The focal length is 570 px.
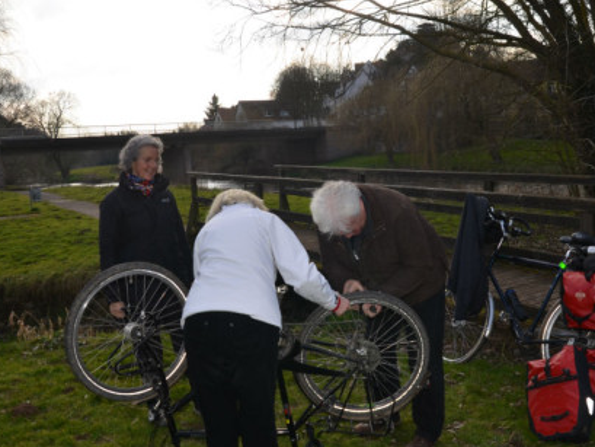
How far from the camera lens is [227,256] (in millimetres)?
2847

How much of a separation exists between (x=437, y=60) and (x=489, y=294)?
6.93m

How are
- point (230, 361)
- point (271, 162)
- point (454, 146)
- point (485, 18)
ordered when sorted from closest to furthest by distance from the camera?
point (230, 361)
point (485, 18)
point (454, 146)
point (271, 162)

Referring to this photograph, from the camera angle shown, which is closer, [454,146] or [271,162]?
[454,146]

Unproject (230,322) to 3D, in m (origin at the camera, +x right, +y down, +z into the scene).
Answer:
(-0.33, 0.48, 2.77)

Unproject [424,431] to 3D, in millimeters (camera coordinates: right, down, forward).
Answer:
(881, 1448, 3929)

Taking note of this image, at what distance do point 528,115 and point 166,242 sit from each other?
8.06 metres

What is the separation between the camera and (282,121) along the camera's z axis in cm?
6789

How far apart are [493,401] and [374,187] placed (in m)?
2.20

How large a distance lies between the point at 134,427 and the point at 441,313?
8.48 feet

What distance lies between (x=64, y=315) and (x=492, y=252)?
776 centimetres

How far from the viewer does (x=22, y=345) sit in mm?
6748

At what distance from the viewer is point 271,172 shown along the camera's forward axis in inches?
2172

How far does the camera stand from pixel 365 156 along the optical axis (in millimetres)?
53575

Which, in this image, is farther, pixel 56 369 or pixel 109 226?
pixel 56 369

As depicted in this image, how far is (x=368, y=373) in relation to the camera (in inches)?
143

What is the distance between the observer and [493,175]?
859cm

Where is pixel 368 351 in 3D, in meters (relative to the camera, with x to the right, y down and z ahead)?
(0.46, 0.82, 3.61)

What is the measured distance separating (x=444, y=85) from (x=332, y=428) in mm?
10968

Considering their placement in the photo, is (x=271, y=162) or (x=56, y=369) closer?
(x=56, y=369)

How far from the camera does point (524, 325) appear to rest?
5.73m

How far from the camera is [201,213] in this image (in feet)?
46.0

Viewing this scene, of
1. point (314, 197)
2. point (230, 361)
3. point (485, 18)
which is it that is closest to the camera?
point (230, 361)
